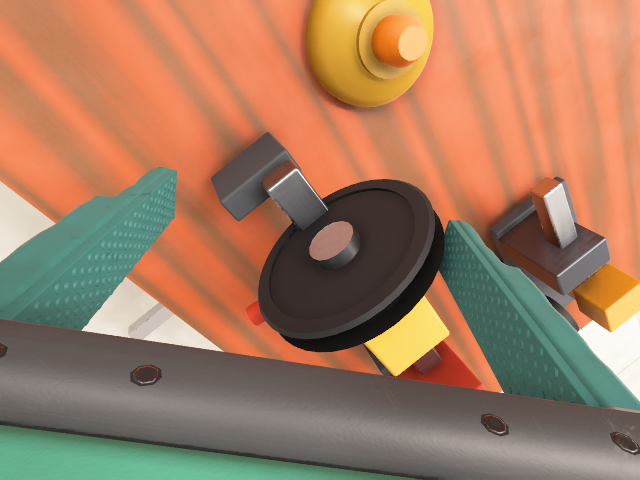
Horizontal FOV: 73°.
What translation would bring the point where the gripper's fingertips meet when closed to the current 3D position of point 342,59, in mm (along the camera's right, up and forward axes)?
(18, 101, 59)

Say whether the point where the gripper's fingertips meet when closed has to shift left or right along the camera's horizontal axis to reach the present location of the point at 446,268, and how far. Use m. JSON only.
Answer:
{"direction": "right", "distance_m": 0.062}

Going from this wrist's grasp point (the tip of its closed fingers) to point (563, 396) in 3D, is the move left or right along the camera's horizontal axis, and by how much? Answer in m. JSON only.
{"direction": "right", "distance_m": 0.065}

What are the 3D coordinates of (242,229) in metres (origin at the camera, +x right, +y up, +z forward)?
(-0.058, 0.008, 0.323)

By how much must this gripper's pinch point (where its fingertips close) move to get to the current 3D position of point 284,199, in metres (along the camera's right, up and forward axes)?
(-0.016, 0.012, 0.034)

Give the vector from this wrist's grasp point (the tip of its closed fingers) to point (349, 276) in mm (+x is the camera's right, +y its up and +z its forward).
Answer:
(18, -28, -1)

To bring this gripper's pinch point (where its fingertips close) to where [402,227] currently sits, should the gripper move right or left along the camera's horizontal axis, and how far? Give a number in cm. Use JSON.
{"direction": "right", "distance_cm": 4.4}

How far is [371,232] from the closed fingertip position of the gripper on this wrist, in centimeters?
3.3

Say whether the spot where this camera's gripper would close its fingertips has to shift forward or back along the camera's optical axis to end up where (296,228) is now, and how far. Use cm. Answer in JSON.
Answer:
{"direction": "forward", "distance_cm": 5.1}

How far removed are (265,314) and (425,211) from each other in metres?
0.09

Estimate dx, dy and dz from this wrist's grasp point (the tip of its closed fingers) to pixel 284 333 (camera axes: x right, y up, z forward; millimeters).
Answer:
(-13, -54, -4)

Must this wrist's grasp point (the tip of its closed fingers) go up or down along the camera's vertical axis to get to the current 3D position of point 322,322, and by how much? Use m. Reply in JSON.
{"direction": "down", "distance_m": 0.047}

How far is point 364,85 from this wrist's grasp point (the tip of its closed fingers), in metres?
0.12

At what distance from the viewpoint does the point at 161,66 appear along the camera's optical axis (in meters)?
0.26

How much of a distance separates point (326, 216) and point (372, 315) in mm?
85

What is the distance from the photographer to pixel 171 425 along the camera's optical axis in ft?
0.20

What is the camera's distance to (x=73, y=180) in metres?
0.27

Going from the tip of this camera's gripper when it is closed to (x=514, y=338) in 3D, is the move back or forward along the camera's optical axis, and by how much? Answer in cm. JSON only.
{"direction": "back", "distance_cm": 7.3}

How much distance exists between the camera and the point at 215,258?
0.33m

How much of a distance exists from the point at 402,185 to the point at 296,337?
0.10 m
